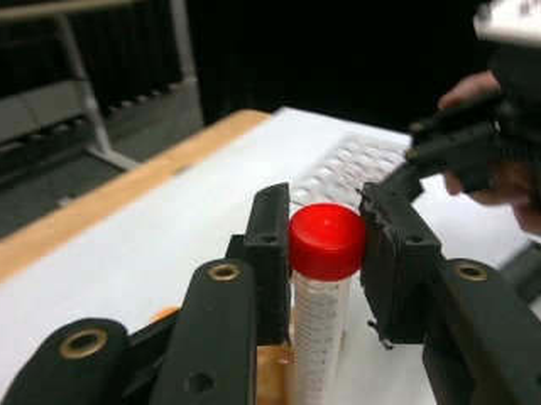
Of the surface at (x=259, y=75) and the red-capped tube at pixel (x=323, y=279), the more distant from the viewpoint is the surface at (x=259, y=75).
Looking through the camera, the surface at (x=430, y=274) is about 0.073 metres away.
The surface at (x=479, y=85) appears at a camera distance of 0.217 metres.
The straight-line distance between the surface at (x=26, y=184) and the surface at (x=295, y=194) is 1.768 metres.
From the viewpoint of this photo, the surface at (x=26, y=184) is 1.708 metres away.
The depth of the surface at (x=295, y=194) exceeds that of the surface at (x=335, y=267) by 0.255 metres.
